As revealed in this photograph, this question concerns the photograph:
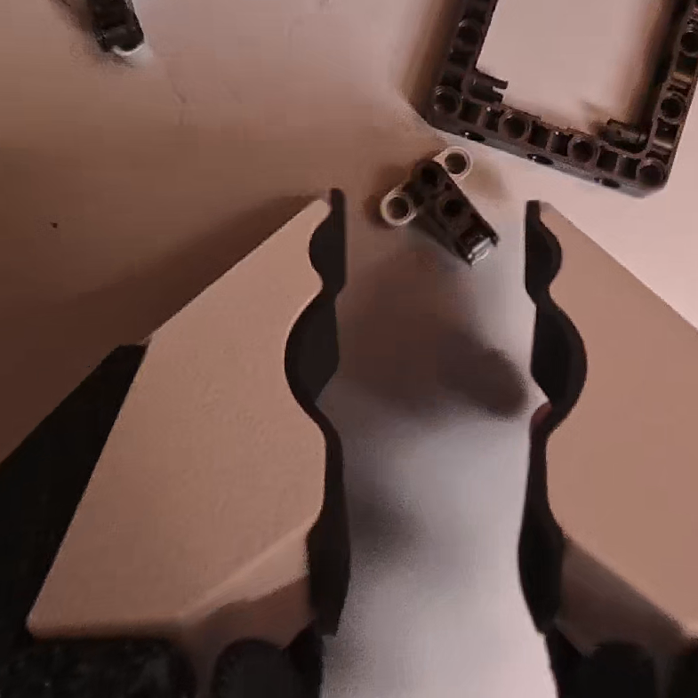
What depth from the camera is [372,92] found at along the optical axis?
15.8 cm

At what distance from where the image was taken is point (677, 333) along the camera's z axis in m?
0.092

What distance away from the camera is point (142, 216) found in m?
0.162

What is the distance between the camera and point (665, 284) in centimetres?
15.6

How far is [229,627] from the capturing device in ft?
0.229

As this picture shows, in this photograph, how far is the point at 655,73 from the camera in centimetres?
15.2

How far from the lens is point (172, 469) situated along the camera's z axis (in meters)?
0.082

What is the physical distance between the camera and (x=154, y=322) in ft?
0.535
